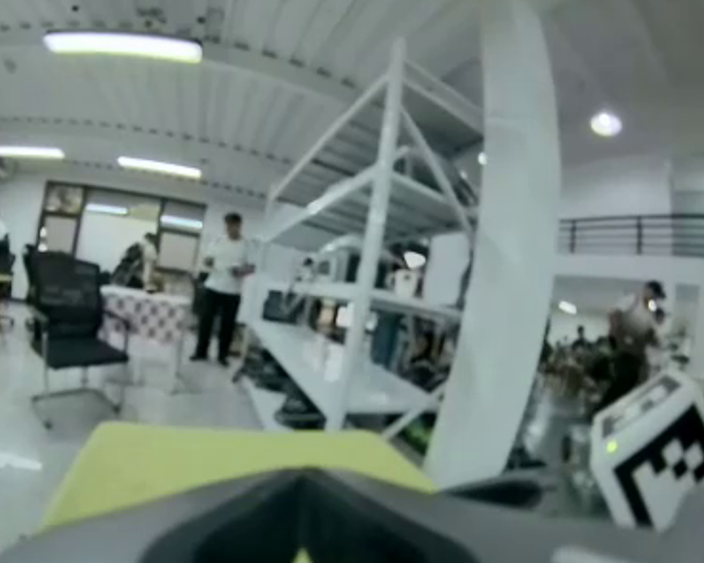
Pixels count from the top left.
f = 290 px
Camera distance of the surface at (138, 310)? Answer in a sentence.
Relative to the camera, the surface at (138, 310) sits at a depth of 1.72 m.
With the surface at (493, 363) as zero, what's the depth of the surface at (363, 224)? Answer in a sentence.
With the surface at (493, 363) set to zero depth, the surface at (363, 224) sits at 0.69 m.
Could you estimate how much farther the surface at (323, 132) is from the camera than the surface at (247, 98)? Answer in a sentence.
Depth-wise, the surface at (323, 132) exceeds the surface at (247, 98) by 0.59 m.
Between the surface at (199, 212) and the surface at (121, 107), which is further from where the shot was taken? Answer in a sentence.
Between the surface at (121, 107) and the surface at (199, 212), the object deeper in the scene is the surface at (199, 212).
